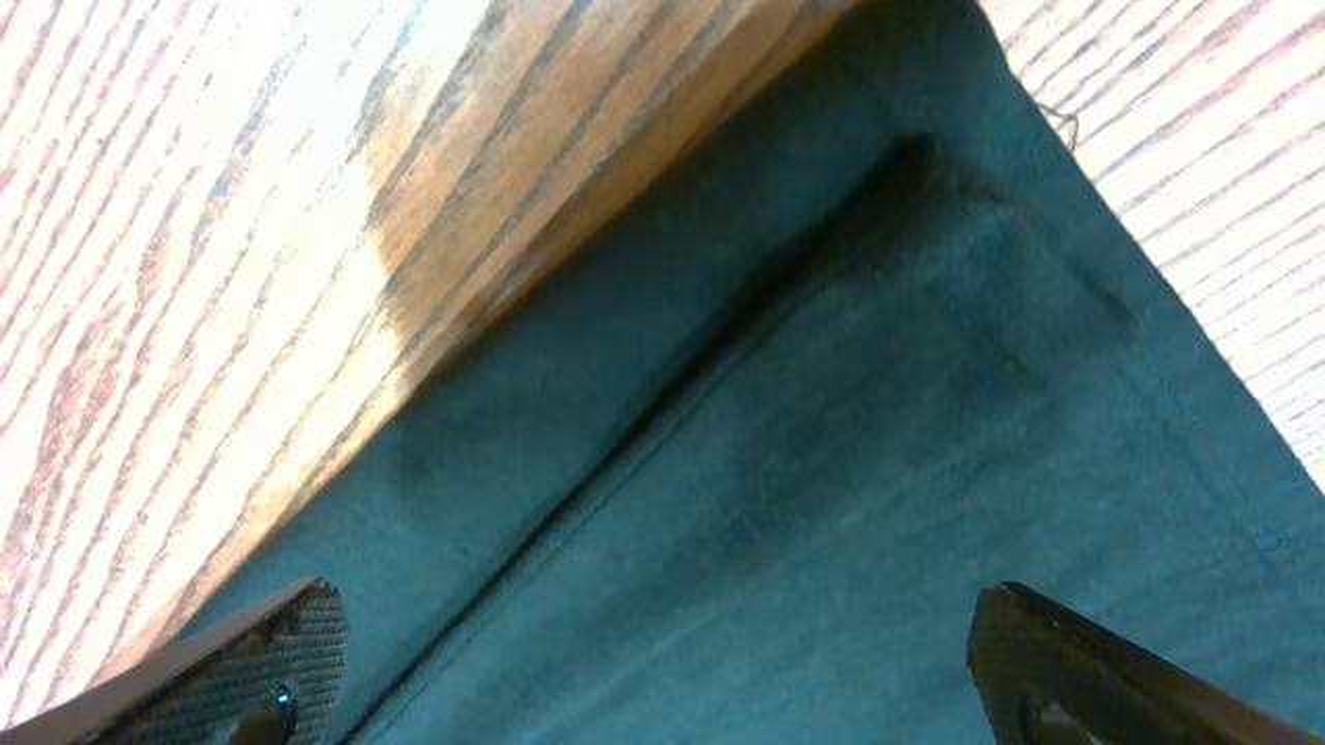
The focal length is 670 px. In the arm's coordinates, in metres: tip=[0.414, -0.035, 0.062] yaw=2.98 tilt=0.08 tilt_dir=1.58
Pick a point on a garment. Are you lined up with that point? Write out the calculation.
Garment: pixel (858, 396)
Going straight down, the gripper lands at: (653, 377)
Gap right in the picture ≈ 0.047 m
Gap up in the picture ≈ -0.004 m
Picture right, in the arm's axes = (cos(yaw), sin(yaw)) = (cos(2.98), sin(2.98)) = (-0.987, 0.161)
Picture up, in the arm's axes = (-sin(yaw), cos(yaw)) = (-0.161, -0.987)
Move = gap right × picture right + gap up × picture up = 0.047 × (-0.987, 0.161) + (-0.004) × (-0.161, -0.987) = (-0.046, 0.012) m
New position = tip + move = (0.414, -0.035) + (-0.046, 0.012) = (0.368, -0.023) m
Length of the move = √((-0.046)² + 0.012²) = 0.048 m
Lined up (within 0.02 m)? 0.048 ≥ 0.02, so no
